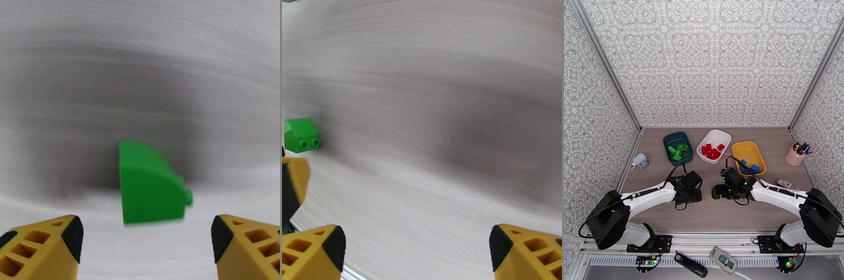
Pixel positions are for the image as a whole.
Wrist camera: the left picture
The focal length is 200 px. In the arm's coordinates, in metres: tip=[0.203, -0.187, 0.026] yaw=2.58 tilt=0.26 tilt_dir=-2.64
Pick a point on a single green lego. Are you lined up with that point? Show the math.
Single green lego: at (151, 188)
Spot straight below the gripper: (139, 206)
Offset right in the image: about 0.000 m
Offset up in the image: about 0.030 m
Image right, in the arm's axes = (cos(yaw), sin(yaw)) = (cos(2.58), sin(2.58)) = (-0.846, 0.533)
Image up, in the arm's axes = (-sin(yaw), cos(yaw)) = (-0.533, -0.846)
Move = offset right * image right + offset up * image up = 0.000 * (-0.846, 0.533) + 0.030 * (-0.533, -0.846) = (-0.016, -0.025) m
Target = tip + move = (0.203, -0.187) + (-0.016, -0.025) = (0.187, -0.212) m
Distance to move = sqrt((-0.016)^2 + (-0.025)^2) = 0.030 m
Lined up (within 0.02 m)? 0.030 >= 0.02, so no
